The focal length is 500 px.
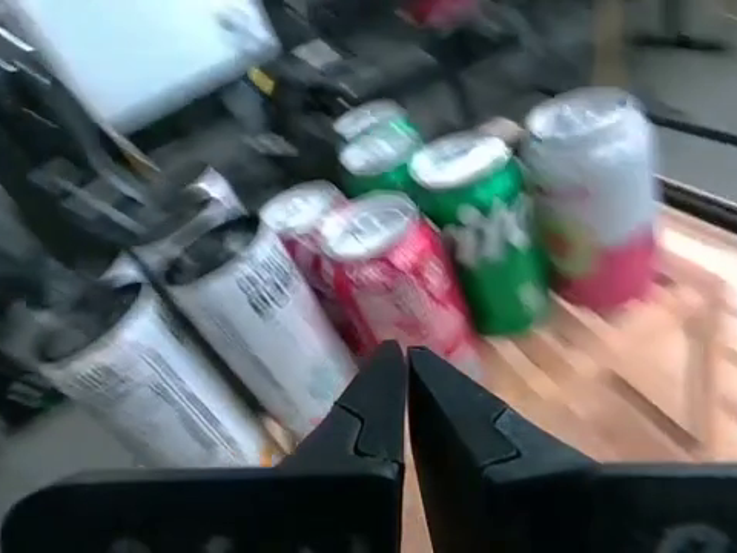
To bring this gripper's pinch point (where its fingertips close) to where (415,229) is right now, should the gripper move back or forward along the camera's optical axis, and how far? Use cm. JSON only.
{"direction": "forward", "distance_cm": 13.9}

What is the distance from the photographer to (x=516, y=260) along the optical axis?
0.289 metres

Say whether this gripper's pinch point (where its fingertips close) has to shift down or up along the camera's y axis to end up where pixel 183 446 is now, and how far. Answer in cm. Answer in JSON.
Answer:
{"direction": "down", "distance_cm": 6.2}

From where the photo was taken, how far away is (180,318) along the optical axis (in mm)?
236

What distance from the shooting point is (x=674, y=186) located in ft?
2.068

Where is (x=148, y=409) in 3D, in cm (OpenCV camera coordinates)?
(-9.7, 5.8, 21.8)

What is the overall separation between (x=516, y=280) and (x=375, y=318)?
9.3cm

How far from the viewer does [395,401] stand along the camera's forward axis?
0.248 feet

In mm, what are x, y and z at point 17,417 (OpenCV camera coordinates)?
(-563, 225, 790)

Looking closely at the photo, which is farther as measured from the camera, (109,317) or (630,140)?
(630,140)

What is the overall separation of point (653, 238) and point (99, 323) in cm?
29.8

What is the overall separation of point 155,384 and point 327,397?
0.301 feet

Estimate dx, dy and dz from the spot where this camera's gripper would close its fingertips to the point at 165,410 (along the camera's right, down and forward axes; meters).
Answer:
(-0.102, 0.042, 0.114)

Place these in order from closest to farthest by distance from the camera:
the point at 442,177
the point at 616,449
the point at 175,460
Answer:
the point at 175,460 < the point at 442,177 < the point at 616,449

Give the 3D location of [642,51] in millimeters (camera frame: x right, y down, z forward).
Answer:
(1703, -1399, 3068)

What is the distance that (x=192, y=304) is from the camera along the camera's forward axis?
0.724 feet

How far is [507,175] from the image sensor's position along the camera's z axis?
0.265 meters

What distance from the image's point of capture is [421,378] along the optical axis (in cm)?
8.5

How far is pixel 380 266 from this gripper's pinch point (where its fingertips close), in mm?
136

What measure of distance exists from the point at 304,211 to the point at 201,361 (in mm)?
109

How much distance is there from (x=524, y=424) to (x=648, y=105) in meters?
2.994

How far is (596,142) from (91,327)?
25.3 centimetres

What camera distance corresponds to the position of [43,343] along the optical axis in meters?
0.215

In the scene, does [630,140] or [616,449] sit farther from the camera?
[616,449]

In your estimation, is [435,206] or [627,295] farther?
[627,295]

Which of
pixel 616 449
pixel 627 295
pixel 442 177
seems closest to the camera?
pixel 442 177

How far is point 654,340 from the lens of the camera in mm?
304
